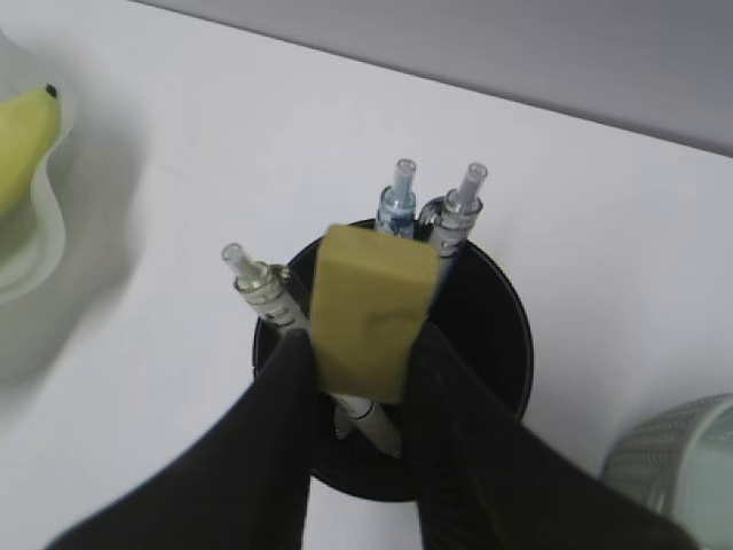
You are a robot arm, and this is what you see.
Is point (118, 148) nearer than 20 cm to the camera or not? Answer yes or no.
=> No
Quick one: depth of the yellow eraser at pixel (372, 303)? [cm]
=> 10.5 cm
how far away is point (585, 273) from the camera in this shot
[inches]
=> 10.9 in
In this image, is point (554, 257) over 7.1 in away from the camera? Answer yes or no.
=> Yes
